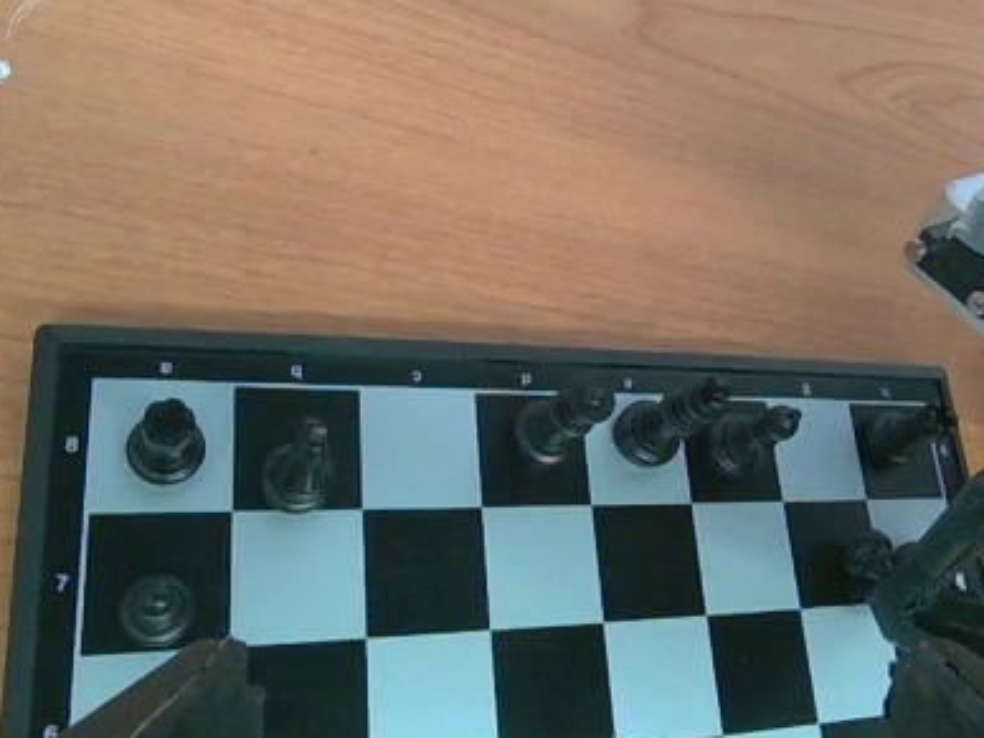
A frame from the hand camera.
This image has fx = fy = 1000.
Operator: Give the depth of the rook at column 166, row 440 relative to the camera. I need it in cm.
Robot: 21.6 centimetres, roughly.
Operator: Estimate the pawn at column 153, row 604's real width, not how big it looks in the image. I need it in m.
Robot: 0.015 metres
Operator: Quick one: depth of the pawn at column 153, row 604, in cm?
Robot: 21.7 centimetres or so.
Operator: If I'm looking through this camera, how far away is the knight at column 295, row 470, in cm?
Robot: About 22.8 centimetres from the camera.
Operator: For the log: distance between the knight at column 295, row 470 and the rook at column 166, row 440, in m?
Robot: Around 0.029 metres.
